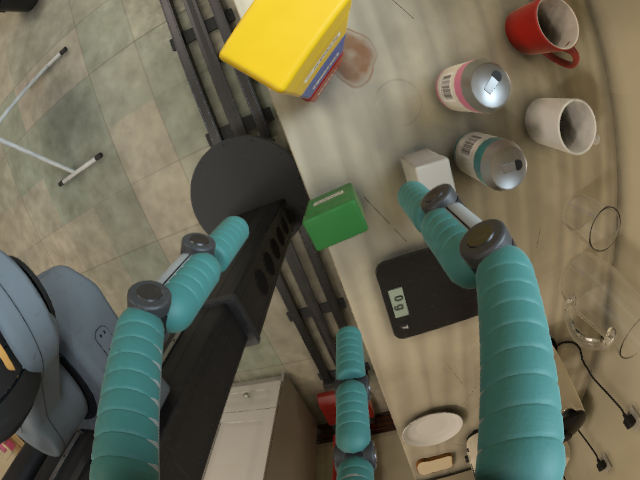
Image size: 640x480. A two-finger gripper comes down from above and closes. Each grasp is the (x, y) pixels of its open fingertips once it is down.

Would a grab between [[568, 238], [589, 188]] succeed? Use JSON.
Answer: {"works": false, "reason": "slips"}

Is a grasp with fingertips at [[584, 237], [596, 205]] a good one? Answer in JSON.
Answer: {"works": false, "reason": "too_narrow"}

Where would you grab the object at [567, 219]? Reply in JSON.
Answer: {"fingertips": [[583, 245], [605, 199]]}

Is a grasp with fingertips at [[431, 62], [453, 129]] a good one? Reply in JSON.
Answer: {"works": false, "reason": "misses"}

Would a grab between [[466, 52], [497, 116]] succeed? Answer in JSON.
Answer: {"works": true}

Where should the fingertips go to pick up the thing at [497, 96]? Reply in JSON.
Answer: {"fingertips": [[471, 52], [482, 121]]}

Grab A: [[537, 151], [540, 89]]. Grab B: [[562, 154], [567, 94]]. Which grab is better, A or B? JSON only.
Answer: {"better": "B", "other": "slips"}

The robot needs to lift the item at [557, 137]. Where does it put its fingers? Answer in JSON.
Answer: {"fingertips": [[562, 154], [566, 94]]}

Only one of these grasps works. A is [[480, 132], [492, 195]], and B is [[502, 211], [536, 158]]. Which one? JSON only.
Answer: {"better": "A", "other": "misses"}

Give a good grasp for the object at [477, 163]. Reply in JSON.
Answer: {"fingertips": [[483, 193], [505, 130]]}

